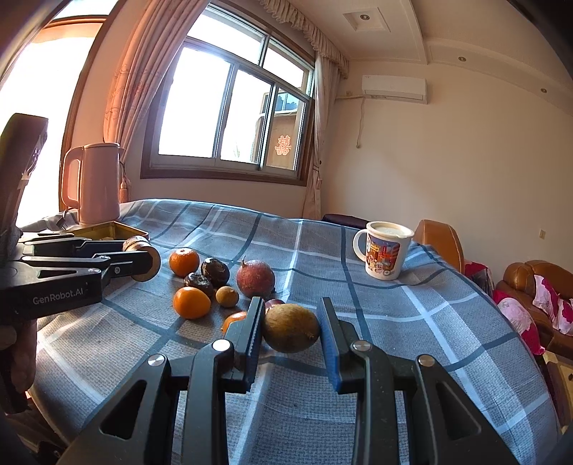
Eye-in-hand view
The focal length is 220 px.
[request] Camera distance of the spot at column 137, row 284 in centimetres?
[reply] 24.2 centimeters.
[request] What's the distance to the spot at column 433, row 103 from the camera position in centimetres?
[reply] 166.7 centimeters.
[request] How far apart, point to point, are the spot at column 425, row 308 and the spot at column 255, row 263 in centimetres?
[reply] 25.4 centimeters.
